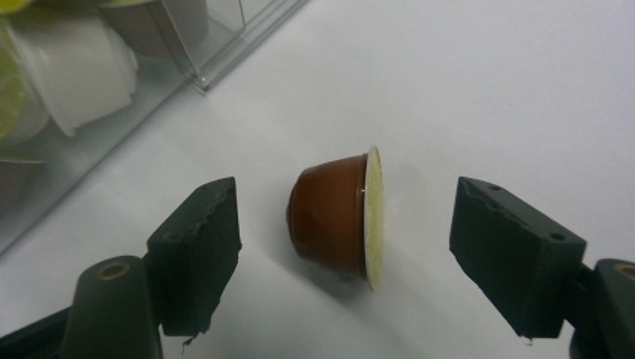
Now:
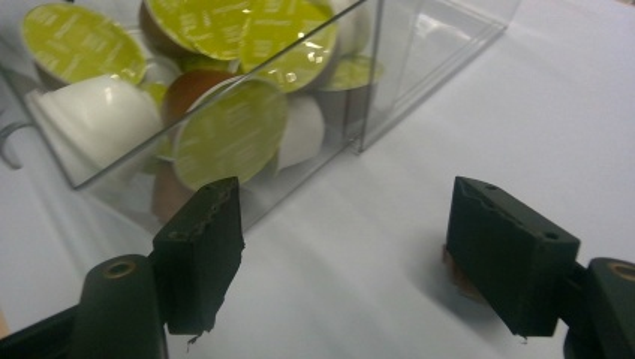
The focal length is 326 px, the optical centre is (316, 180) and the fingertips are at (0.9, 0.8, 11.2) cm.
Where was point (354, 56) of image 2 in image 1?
out of view
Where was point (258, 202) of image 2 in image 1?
[69, 169]
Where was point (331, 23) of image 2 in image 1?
out of view
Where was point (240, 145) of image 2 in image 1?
out of view
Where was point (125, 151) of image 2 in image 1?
out of view
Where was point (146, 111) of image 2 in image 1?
out of view
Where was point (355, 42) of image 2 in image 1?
out of view
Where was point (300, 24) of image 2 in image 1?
out of view
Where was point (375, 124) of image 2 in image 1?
[226, 51]
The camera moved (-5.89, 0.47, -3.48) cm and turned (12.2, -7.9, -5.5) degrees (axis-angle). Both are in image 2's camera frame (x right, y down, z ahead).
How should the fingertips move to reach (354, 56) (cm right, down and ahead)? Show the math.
Match in image 1: out of view, so can't triangulate
Depth ~ 15.0 cm
Right of the camera = (x - centre x) * depth / focal length = (354 - 316) * 15.0 / 326 = 1.7 cm
Down from the camera = (y - centre y) * depth / focal length = (56 - 180) * 15.0 / 326 = -5.7 cm
Offset = (right, down, depth) - fingertips = (1.7, -5.7, 15.0) - (0.9, 0.8, 11.2) = (0.8, -6.5, 3.8) cm
Between the fingers? no
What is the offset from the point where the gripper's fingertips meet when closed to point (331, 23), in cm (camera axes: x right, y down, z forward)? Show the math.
Match in image 1: out of view, so can't triangulate
Depth ~ 12.2 cm
Right of the camera = (x - centre x) * depth / focal length = (331 - 316) * 12.2 / 326 = 0.6 cm
Down from the camera = (y - centre y) * depth / focal length = (23 - 180) * 12.2 / 326 = -5.9 cm
Offset = (right, down, depth) - fingertips = (0.6, -5.9, 12.2) - (0.9, 0.8, 11.2) = (-0.3, -6.7, 1.0) cm
Between the fingers? no
